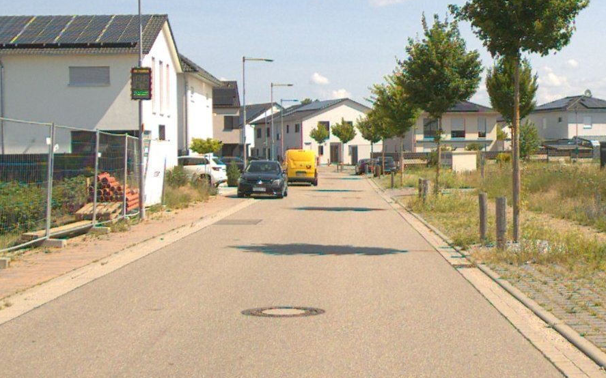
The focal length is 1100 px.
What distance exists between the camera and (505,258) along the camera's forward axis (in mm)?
16481

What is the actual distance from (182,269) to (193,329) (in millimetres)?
5509

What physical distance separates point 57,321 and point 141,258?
6.75 m

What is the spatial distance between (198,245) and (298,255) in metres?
2.74

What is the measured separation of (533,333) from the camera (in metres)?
9.76

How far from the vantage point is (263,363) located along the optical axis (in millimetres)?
8456

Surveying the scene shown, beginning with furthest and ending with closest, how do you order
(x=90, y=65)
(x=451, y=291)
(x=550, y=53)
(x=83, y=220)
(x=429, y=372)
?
(x=90, y=65) → (x=83, y=220) → (x=550, y=53) → (x=451, y=291) → (x=429, y=372)

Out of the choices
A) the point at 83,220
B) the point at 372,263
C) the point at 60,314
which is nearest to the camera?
the point at 60,314

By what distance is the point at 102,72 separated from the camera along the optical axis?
45.4 meters

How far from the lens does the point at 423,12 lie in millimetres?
34665

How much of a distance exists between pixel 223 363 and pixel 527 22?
1124cm

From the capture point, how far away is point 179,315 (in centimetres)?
1111

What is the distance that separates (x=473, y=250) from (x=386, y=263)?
170 centimetres

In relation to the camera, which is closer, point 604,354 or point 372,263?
point 604,354

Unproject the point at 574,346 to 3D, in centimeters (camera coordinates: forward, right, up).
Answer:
(908, 226, -125)

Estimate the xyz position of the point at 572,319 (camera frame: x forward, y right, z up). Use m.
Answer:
(10.27, 2.53, -1.18)

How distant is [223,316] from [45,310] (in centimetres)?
191

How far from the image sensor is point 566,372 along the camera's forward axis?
796cm

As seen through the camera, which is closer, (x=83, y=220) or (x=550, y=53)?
(x=550, y=53)

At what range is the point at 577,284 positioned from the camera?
1303 cm

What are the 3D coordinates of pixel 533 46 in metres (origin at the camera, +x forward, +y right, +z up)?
(17.98, 3.82, 2.26)

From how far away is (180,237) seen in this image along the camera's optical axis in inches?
853
